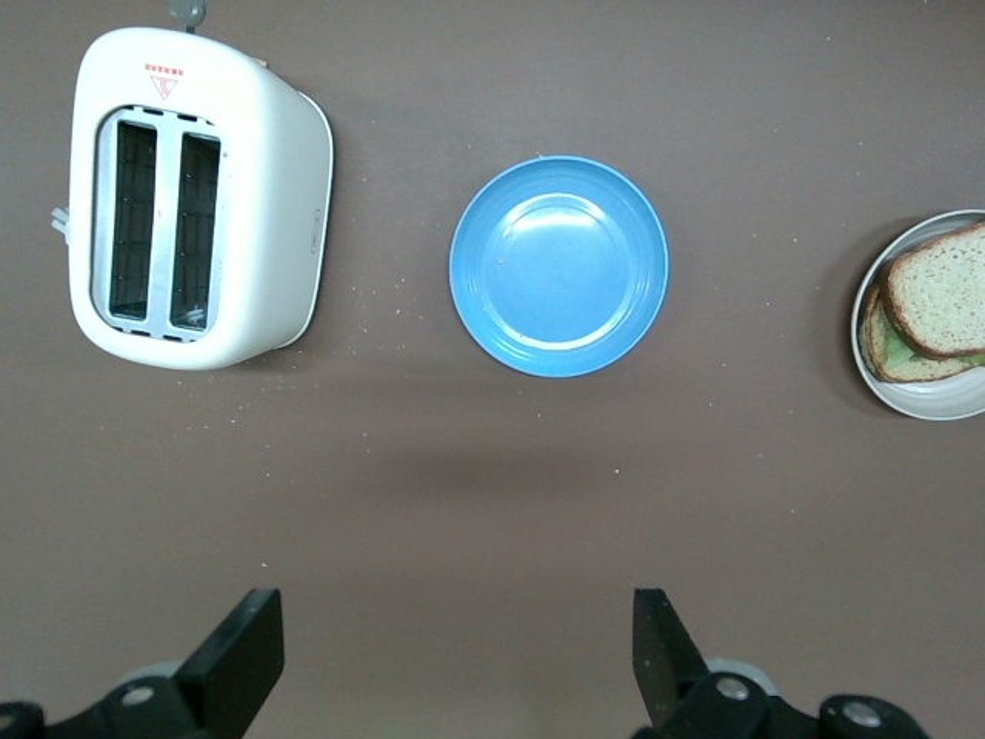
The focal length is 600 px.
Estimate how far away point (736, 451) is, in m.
0.604
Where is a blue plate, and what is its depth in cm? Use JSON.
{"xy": [559, 245], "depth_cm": 55.2}
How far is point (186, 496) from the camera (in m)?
0.607
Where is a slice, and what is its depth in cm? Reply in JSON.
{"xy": [931, 284], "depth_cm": 51.5}
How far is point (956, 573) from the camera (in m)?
0.636
